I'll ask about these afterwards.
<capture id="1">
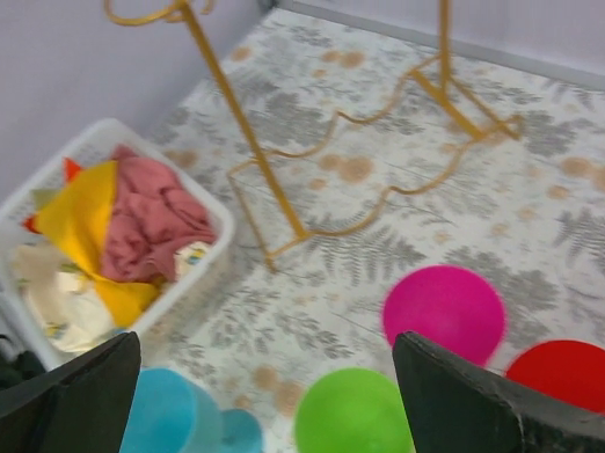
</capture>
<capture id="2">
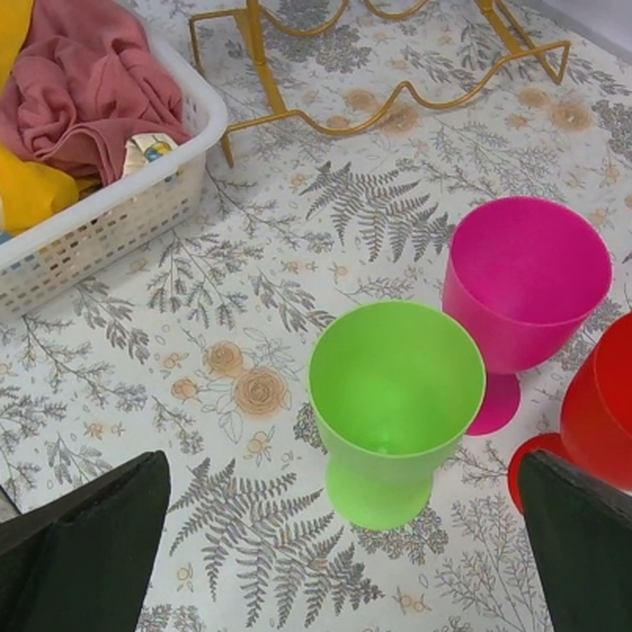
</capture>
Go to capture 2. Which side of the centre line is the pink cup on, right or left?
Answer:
Right.
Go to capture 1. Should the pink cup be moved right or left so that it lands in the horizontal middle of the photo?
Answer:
Left.
